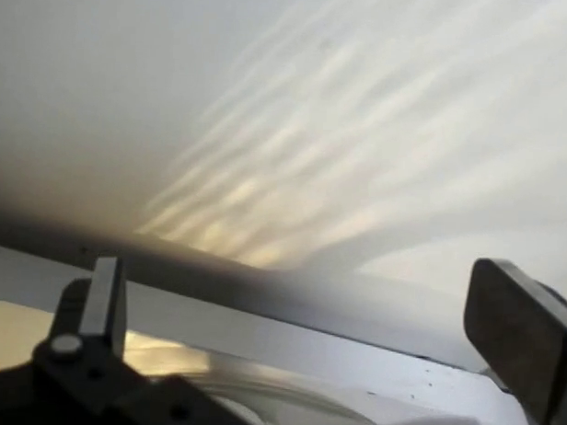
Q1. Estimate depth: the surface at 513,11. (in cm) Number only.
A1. 22.2

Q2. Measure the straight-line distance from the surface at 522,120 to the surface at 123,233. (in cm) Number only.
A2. 17.0

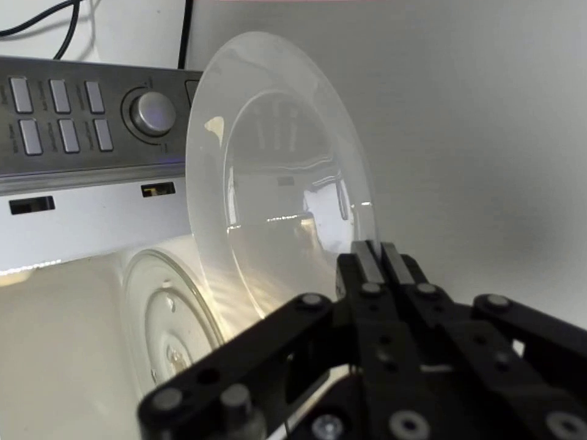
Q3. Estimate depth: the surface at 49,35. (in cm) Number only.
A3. 56.1

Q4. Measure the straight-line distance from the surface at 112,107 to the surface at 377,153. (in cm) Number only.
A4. 18.8

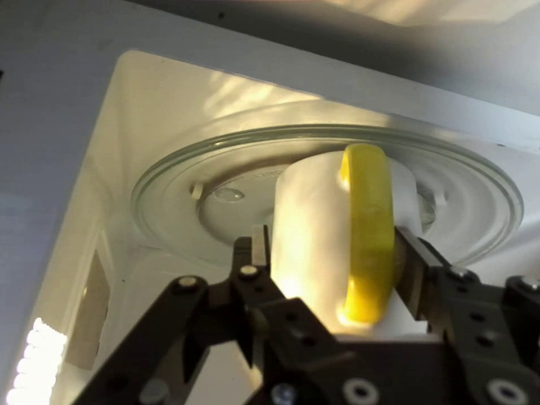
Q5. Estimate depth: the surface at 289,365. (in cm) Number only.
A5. 8.0

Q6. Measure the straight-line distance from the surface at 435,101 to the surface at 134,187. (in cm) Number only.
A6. 18.1

